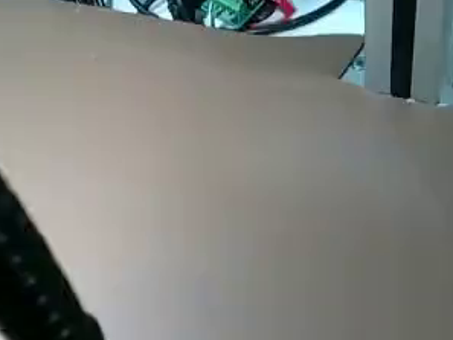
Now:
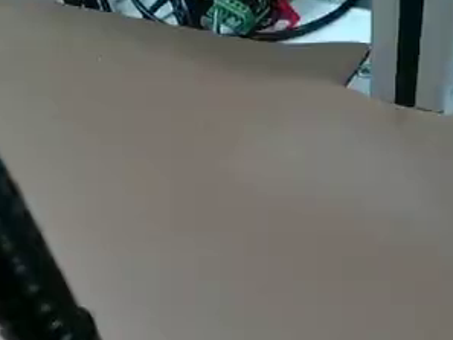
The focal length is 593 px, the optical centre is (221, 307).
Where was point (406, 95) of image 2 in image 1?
[401, 87]
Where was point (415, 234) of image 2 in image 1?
[411, 227]
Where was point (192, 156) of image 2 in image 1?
[187, 152]
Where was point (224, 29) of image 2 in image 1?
[219, 23]
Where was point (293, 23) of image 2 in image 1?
[288, 16]
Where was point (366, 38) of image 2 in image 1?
[360, 30]
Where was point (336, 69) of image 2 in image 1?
[330, 62]
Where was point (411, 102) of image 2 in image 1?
[406, 94]
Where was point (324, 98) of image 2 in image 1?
[319, 91]
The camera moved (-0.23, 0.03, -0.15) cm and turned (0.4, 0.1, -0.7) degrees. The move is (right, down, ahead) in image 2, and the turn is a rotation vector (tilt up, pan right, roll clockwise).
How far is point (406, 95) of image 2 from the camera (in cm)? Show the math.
In image 1: (401, 87)
Lens distortion: small
Corrected for the turn = (401, 87) rotated by (-0.4, -0.1, 0.7) degrees = (402, 94)
Parallax in x = 402 - 406 = -4 px, too small to triangulate
Estimated depth: about 28.1 cm
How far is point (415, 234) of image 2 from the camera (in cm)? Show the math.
In image 1: (411, 227)
Lens distortion: small
Corrected for the turn = (411, 227) rotated by (-0.4, -0.1, 0.7) degrees = (411, 234)
Parallax in x = 411 - 415 = -4 px, too small to triangulate
Estimated depth: about 24.4 cm
